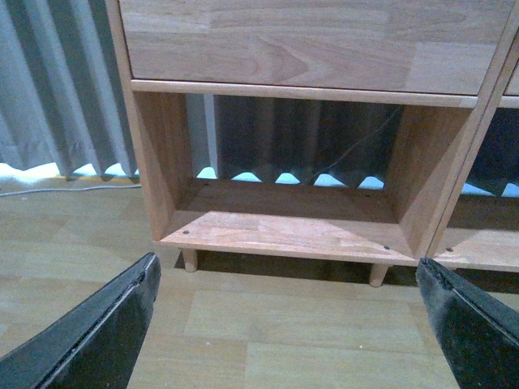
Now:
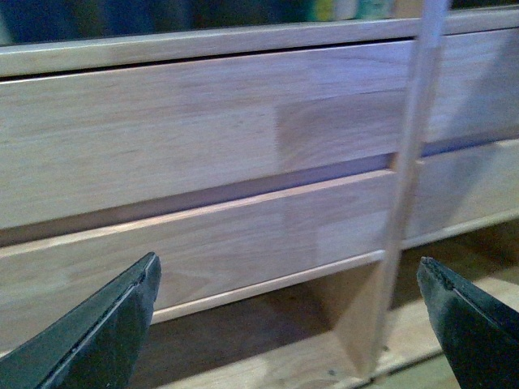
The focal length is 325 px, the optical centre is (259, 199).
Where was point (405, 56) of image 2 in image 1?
out of view
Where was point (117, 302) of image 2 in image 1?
on the gripper
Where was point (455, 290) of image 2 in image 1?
on the gripper
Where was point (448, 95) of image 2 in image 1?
out of view
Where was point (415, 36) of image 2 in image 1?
out of view
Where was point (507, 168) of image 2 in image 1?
out of view
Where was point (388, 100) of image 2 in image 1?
out of view
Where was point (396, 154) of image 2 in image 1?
out of view
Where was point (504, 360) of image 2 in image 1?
on the gripper
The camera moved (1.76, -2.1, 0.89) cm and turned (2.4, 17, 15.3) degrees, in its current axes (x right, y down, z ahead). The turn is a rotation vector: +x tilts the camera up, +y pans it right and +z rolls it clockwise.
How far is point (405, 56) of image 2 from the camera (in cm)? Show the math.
In image 1: out of view, so can't triangulate
Depth ≈ 34.7 cm
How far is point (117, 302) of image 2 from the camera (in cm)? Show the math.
In image 1: it moves with the camera, so can't triangulate
Depth ≈ 7.6 cm
